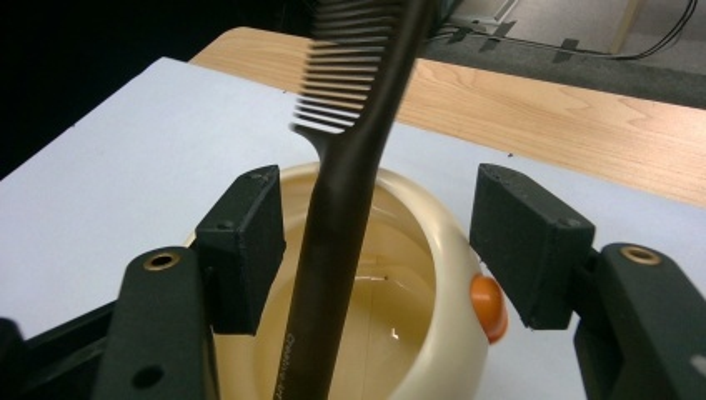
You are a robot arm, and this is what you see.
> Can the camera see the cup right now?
yep
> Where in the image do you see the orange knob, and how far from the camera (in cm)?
(487, 307), 9.4 cm
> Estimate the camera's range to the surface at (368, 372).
about 17.6 cm
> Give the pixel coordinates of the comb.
(350, 167)
